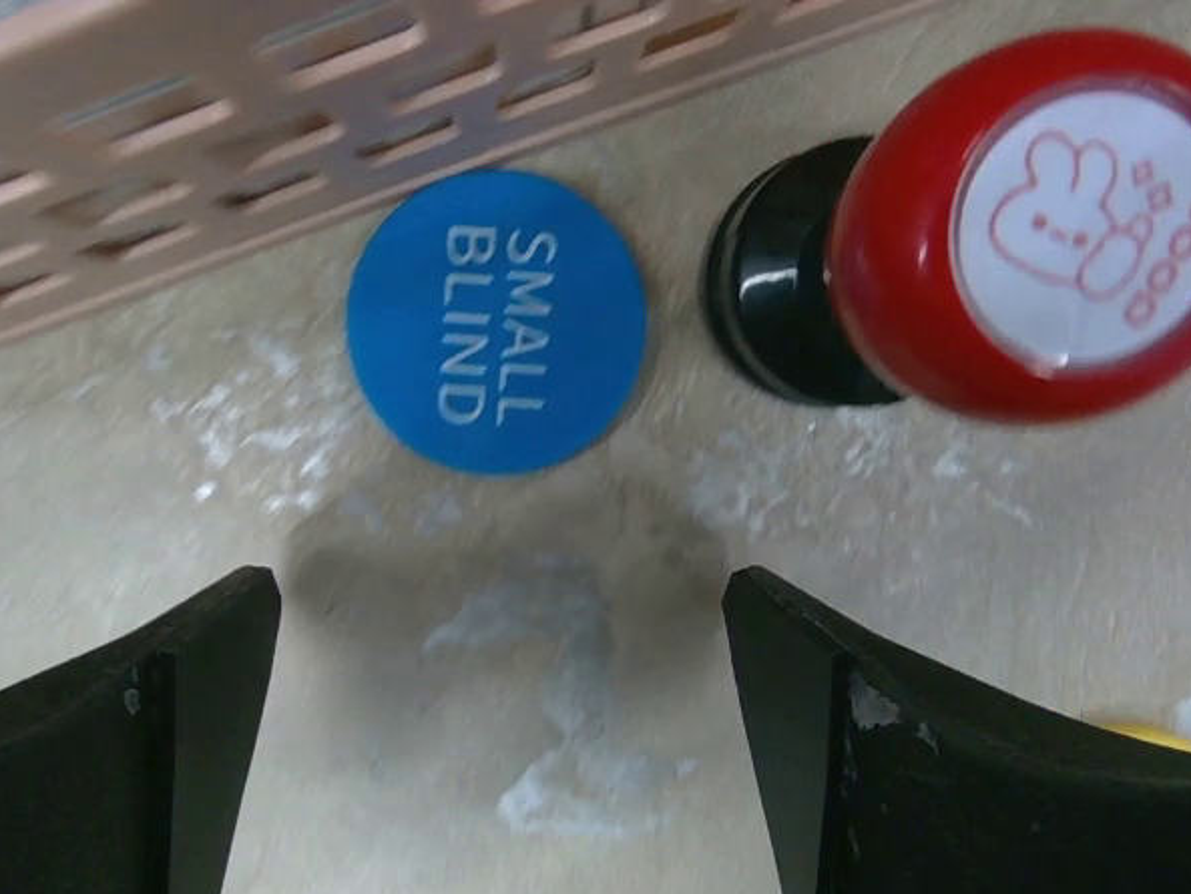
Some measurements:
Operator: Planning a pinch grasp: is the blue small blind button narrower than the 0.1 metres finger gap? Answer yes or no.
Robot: Yes.
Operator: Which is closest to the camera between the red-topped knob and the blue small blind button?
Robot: Looks like the red-topped knob.
